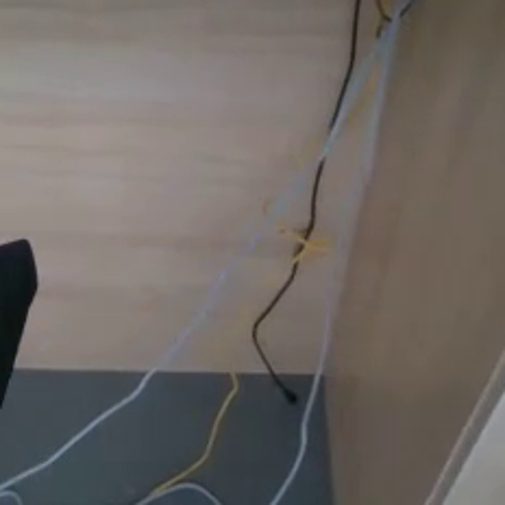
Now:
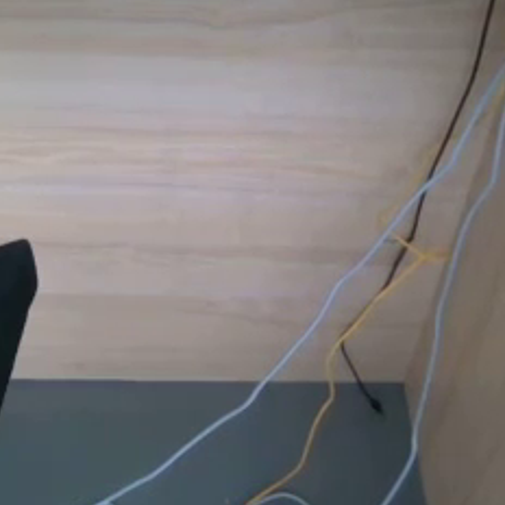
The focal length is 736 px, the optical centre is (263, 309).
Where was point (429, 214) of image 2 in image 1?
[323, 205]
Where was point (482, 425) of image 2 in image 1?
[366, 417]
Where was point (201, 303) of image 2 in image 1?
[107, 292]
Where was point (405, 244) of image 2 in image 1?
[295, 235]
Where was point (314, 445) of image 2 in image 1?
[224, 436]
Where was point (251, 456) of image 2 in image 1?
[159, 446]
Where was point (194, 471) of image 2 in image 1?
[100, 460]
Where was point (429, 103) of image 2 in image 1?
[312, 91]
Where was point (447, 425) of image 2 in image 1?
[345, 417]
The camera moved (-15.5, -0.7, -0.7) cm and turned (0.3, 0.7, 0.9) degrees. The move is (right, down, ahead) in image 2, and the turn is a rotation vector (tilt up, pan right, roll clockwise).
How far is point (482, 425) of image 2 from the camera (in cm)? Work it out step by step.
Match in image 1: (366, 417)
Lens distortion: small
With the camera's turn undone = (366, 417) rotated by (-0.3, -0.7, -0.9) degrees = (359, 419)
Shift in x = 359 − 482 = -123 px
Pixels from centre = 359 − 263 = 96 px
Depth = (focal length × move right − pixels from centre × move ahead) ÷ shift = (736 × (-15.5) − 96 × (-0.7)) ÷ (-123) = (-11408 − (-67.2)) ÷ (-123) = -11340.8 ÷ (-123) = 92.2 cm
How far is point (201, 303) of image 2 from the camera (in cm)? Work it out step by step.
Match in image 1: (107, 292)
Lens distortion: small
With the camera's turn undone = (107, 292) rotated by (-0.3, -0.7, -0.9) degrees = (97, 298)
Shift in x = 97 − 201 = -104 px
Pixels from centre = 97 − 263 = -166 px
Depth = (focal length × move right − pixels from centre × move ahead) ÷ shift = (736 × (-15.5) − (-166) × (-0.7)) ÷ (-104) = (-11408 − 116.2) ÷ (-104) = -11524.2 ÷ (-104) = 110.8 cm
